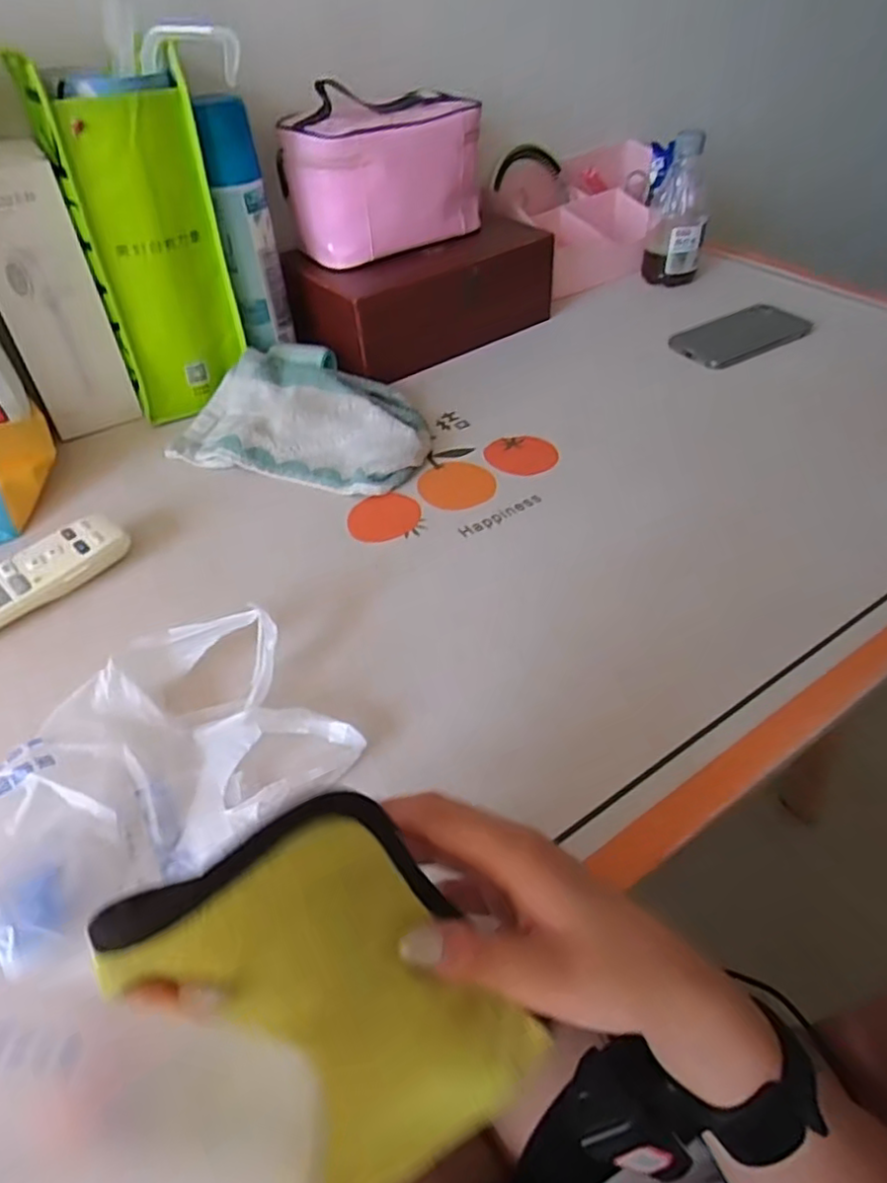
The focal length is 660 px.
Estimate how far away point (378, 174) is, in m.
0.605
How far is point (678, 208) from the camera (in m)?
0.725
